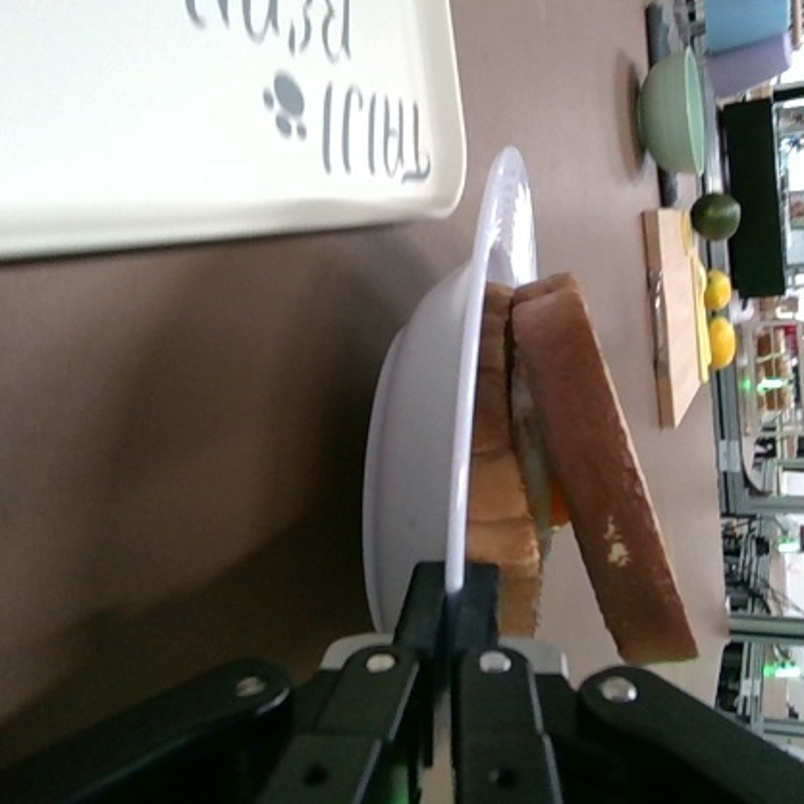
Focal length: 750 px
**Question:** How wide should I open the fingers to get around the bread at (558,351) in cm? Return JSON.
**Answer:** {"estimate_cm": 1.7}

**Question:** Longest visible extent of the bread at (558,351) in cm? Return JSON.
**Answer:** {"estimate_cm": 9.4}

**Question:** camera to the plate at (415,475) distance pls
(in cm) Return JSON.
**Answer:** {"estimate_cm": 16.7}

